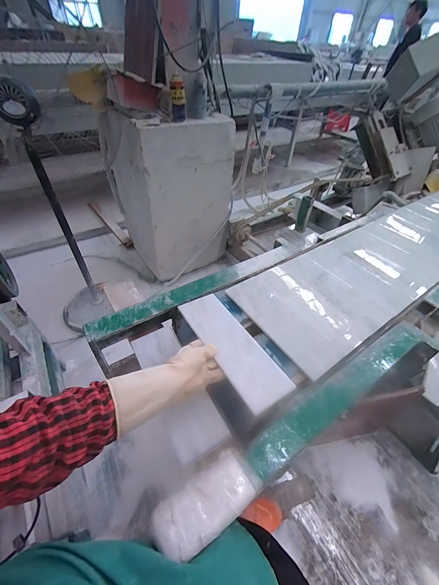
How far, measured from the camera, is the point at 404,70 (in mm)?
1083

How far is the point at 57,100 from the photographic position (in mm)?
1182

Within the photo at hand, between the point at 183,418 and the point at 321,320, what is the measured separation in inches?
31.05

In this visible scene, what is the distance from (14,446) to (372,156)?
1708 millimetres

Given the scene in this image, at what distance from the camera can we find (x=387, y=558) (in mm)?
858

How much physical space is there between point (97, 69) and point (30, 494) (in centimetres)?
148.5

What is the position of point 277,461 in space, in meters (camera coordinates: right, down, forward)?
(0.100, 0.290, 0.436)

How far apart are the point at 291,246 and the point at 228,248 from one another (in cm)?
102.5

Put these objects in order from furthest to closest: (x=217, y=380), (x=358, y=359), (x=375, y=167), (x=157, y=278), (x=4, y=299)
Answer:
(x=157, y=278)
(x=375, y=167)
(x=4, y=299)
(x=358, y=359)
(x=217, y=380)

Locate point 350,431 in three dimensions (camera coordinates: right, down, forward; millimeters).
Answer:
(549, 583, 1062)

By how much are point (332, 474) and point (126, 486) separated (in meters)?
0.812

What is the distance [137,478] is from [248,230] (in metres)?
1.434

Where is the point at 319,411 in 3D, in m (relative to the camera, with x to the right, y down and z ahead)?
(0.193, 0.230, 0.489)

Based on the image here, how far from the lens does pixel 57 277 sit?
1879 millimetres

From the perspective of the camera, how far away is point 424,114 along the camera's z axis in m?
1.213

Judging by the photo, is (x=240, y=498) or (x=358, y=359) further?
(x=358, y=359)

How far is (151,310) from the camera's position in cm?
66.1

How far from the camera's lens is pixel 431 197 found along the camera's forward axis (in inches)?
45.83

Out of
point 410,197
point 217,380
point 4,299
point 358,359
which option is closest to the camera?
point 217,380

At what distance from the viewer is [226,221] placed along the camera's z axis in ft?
5.568

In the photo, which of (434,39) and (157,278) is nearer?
(434,39)

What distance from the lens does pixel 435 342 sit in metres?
0.614

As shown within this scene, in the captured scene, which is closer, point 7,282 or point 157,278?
point 7,282
